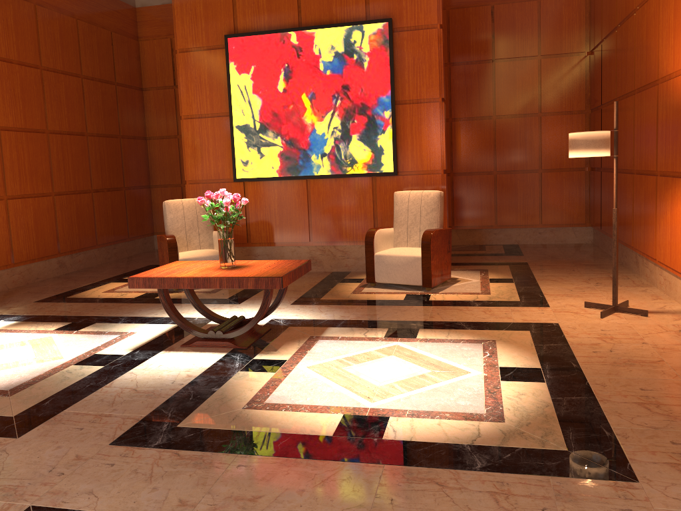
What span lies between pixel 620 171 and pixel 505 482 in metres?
5.30

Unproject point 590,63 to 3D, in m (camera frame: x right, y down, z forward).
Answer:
(3.47, -2.34, 8.19)

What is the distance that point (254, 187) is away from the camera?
718 centimetres

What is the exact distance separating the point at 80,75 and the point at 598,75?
701 centimetres

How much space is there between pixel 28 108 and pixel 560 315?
6.51m

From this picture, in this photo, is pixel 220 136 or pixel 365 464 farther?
pixel 220 136

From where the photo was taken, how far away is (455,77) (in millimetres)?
8613

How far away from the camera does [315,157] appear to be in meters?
6.91

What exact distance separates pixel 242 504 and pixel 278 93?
540cm

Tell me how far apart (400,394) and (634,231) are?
13.2 feet

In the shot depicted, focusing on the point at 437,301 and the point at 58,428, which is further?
the point at 437,301

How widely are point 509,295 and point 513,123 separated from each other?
3.85m

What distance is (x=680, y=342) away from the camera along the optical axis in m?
3.89

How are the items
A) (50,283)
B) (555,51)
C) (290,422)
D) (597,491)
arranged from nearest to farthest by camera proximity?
(597,491) < (290,422) < (50,283) < (555,51)

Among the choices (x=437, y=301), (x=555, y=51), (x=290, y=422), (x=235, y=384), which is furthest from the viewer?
(x=555, y=51)

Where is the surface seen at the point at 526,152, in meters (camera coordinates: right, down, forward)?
(2.69, -1.15, 8.51)

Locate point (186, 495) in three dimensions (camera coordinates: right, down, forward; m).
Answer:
(-0.60, 1.03, 2.31)

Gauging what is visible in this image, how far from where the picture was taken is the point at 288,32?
6.81 metres

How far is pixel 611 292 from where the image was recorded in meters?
5.40

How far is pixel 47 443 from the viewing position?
2816mm

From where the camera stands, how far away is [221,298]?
5892 mm

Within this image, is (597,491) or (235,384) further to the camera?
(235,384)

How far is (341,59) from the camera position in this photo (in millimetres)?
6707
